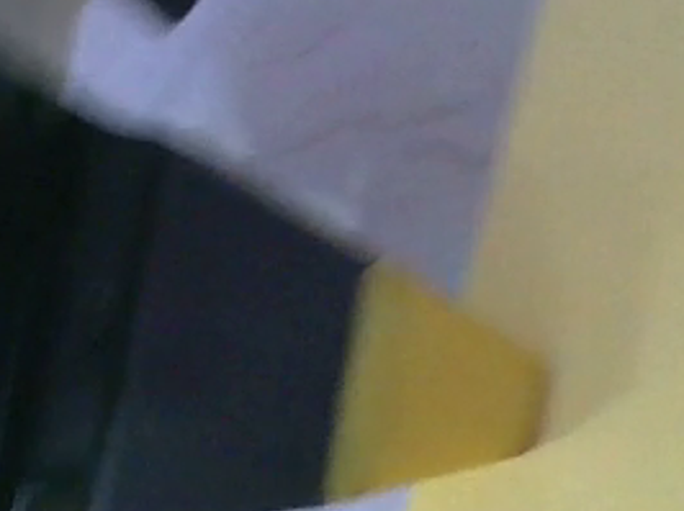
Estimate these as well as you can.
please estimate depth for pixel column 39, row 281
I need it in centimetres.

Close to 14.7 cm.

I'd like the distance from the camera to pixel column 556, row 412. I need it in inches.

7.8 in or so.

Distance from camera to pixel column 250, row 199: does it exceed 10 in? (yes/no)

no

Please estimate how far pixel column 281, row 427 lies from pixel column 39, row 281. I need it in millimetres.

It's about 42 mm.

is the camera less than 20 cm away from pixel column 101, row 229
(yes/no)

yes

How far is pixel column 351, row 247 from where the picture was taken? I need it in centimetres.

The depth is 14.0 cm.

